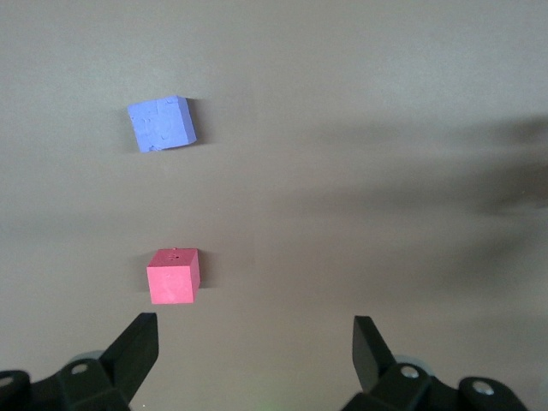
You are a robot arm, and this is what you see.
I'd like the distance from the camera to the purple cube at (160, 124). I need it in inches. 15.9 inches
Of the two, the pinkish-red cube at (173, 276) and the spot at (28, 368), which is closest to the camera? the pinkish-red cube at (173, 276)
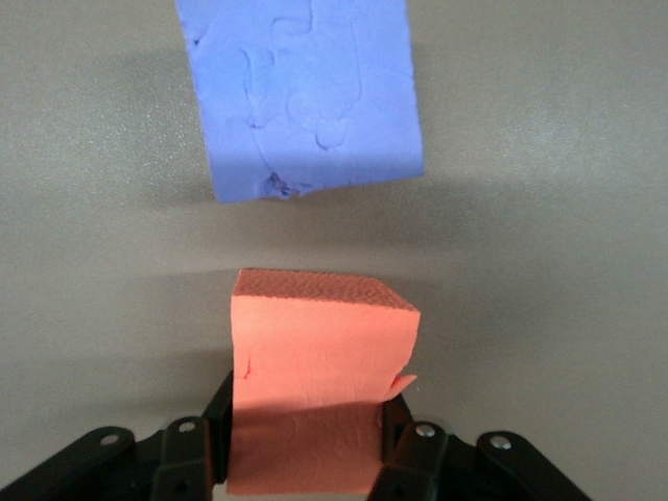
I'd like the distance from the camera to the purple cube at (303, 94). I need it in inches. 4.4 inches
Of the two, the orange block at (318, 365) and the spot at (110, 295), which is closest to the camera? the orange block at (318, 365)
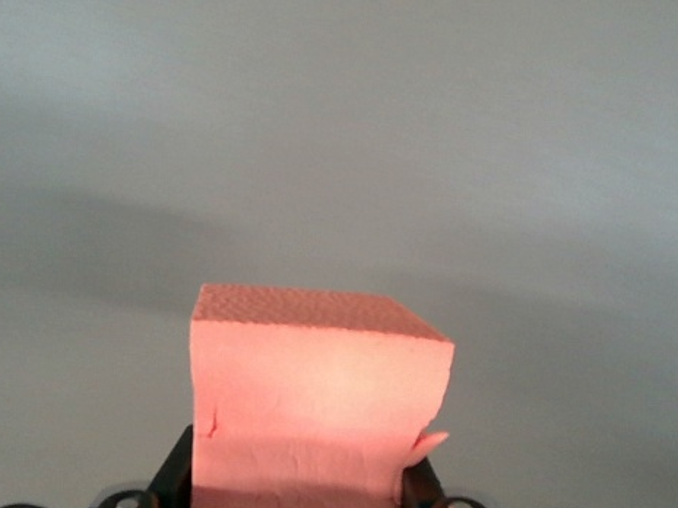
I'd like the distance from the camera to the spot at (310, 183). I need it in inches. 14.4 inches
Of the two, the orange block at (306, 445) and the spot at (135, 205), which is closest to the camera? the orange block at (306, 445)
